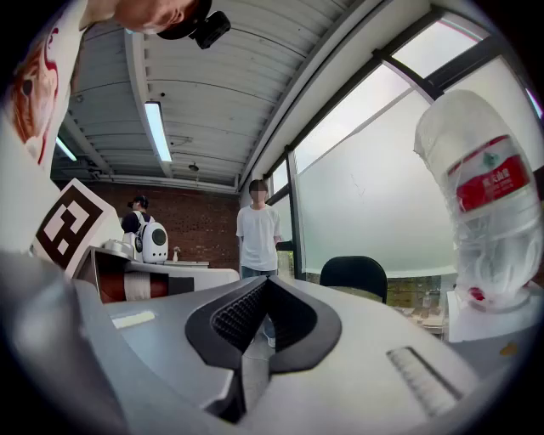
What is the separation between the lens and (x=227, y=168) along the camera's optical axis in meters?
2.651

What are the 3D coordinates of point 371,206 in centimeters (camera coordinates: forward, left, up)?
(79.3, -72.0, 5.5)

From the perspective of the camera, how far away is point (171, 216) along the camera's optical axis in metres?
2.434

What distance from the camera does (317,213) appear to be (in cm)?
129.9

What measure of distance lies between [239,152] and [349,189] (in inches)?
78.58

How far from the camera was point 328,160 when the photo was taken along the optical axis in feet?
3.822

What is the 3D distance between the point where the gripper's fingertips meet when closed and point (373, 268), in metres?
0.684

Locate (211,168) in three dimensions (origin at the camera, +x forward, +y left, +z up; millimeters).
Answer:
(2575, 1300, 1000)

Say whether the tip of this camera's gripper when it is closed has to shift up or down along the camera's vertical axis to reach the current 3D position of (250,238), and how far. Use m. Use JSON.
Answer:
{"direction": "down", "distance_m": 0.169}

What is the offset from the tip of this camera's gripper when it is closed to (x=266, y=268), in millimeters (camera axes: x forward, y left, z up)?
(1026, 35, -440)

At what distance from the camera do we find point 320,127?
125.8 cm

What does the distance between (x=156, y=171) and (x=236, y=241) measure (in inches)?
100.44

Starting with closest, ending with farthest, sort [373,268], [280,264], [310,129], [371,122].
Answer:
[373,268] < [371,122] < [310,129] < [280,264]

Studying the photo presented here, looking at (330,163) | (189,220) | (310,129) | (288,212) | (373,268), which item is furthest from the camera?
(189,220)

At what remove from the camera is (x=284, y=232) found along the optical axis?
1.898 meters

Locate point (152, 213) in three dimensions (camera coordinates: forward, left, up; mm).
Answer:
(2256, 2613, 19)

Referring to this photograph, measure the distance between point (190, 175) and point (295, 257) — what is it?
9.586ft

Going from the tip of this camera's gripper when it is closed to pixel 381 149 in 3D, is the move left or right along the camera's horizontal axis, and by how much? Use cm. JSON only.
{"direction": "right", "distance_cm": 79.3}

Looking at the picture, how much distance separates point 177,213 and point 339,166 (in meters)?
3.097

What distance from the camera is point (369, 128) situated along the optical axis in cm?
75.4

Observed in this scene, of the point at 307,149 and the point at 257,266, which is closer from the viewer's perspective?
the point at 257,266

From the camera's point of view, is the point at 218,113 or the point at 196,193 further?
the point at 196,193

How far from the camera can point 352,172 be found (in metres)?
0.934

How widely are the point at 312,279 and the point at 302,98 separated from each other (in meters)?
1.959

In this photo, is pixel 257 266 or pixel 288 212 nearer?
pixel 257 266

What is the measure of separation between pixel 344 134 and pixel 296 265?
141.9 centimetres

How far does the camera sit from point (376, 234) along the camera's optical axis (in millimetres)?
745
